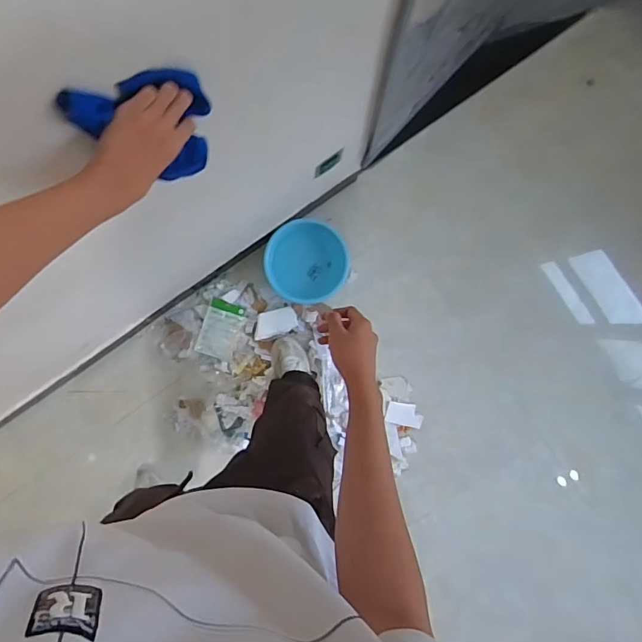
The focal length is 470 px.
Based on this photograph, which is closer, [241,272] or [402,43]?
[402,43]

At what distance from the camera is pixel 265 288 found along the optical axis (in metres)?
1.488

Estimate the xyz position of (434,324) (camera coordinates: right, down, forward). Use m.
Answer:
(0.353, 0.013, 1.524)

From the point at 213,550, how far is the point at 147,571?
0.102 meters

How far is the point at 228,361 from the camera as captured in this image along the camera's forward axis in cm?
145.0

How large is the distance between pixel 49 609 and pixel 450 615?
1.769m

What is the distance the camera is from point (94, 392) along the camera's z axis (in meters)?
1.440

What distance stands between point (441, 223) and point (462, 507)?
102.7 centimetres

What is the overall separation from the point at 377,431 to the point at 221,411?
0.999 m

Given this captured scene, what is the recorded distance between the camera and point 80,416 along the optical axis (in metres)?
1.437

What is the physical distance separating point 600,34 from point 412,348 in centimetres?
114.4

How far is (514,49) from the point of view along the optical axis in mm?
1487

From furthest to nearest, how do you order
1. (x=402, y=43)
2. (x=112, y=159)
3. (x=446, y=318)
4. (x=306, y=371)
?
(x=446, y=318) > (x=306, y=371) > (x=402, y=43) > (x=112, y=159)

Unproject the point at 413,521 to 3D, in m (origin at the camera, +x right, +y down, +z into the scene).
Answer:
(0.332, 0.740, 1.755)

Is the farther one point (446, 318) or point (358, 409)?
point (446, 318)

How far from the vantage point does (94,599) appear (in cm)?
25.3

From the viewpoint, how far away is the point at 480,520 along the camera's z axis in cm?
169.5

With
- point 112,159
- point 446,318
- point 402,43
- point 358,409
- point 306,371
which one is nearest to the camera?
point 112,159

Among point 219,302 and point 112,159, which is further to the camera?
point 219,302

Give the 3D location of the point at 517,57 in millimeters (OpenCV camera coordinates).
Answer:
(610, -829, 1547)

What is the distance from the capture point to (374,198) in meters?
1.485

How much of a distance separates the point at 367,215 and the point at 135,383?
3.005 feet

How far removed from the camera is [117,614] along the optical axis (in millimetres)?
252
